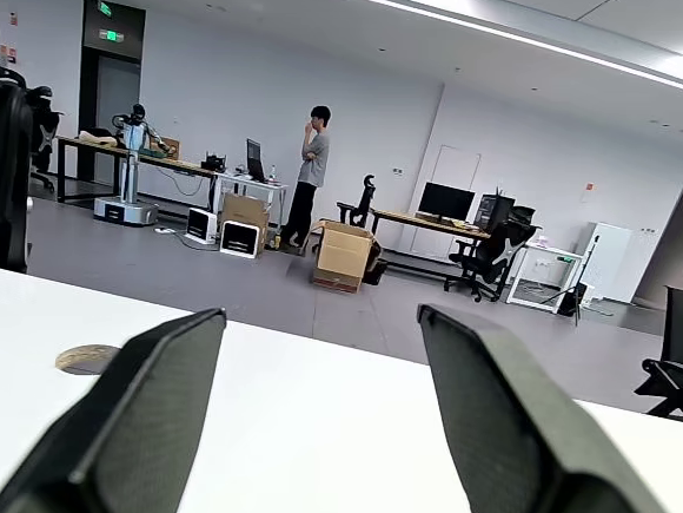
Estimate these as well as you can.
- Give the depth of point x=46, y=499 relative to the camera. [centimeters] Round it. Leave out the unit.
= 4
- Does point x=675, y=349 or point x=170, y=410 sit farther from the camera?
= point x=675, y=349
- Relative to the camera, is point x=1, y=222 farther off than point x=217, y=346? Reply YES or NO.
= YES
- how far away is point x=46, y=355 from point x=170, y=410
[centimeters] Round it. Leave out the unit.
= 37
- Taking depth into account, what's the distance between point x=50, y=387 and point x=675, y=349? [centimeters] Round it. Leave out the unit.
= 162
